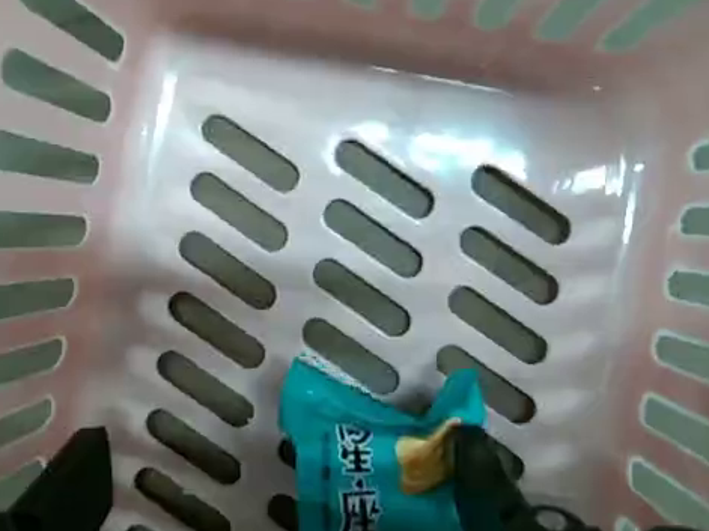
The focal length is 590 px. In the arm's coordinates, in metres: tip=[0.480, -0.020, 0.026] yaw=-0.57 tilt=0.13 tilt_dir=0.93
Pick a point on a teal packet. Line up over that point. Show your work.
Teal packet: pixel (374, 471)
Where the gripper would land: (287, 422)
Error right in the picture ≈ 0.023 m
Error up in the picture ≈ -0.010 m
Picture right, in the arm's axes = (cos(yaw), sin(yaw)) = (cos(-0.57), sin(-0.57)) = (0.842, -0.540)
Picture up, in the arm's axes = (-sin(yaw), cos(yaw)) = (0.540, 0.842)
Move = error right * picture right + error up * picture up = 0.023 * (0.842, -0.540) + (-0.010) * (0.540, 0.842) = (0.014, -0.021) m
Target = tip + move = (0.480, -0.020) + (0.014, -0.021) = (0.494, -0.041) m
Distance to move = sqrt(0.014^2 + (-0.021)^2) = 0.025 m
Already lined up (within 0.02 m)? 0.025 >= 0.02, so no
